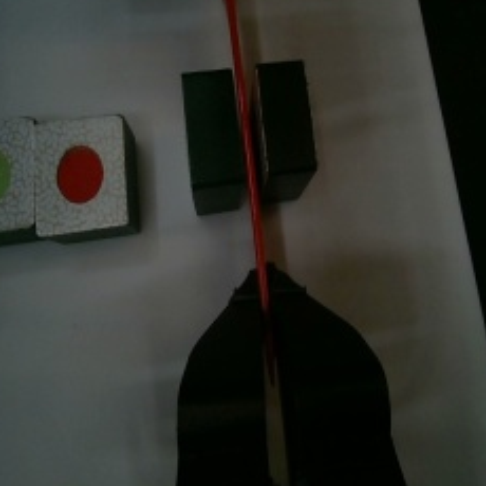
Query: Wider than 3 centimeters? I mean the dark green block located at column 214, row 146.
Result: No
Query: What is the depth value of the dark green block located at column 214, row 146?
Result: About 11.4 centimeters
